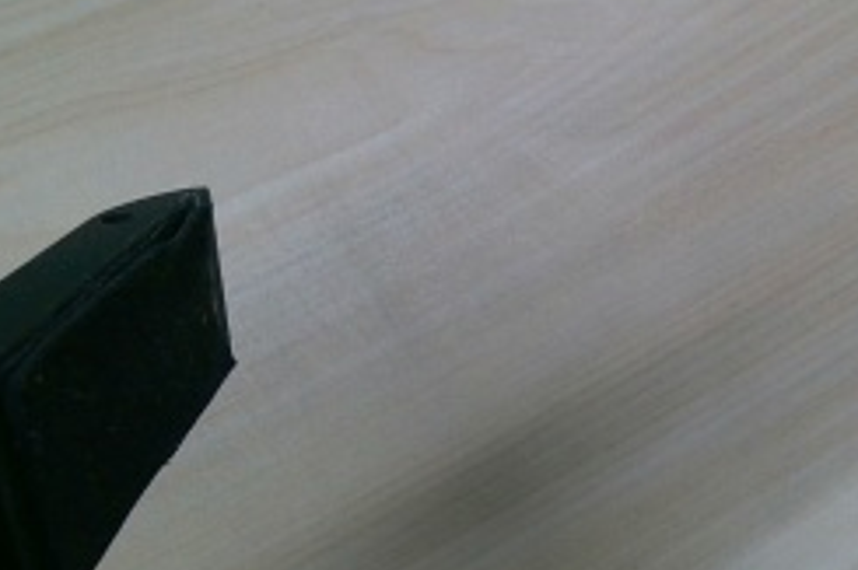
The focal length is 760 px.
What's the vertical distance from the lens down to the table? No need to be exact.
16 cm

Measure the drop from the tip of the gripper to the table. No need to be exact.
5 cm

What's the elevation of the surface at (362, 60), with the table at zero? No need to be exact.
0 cm

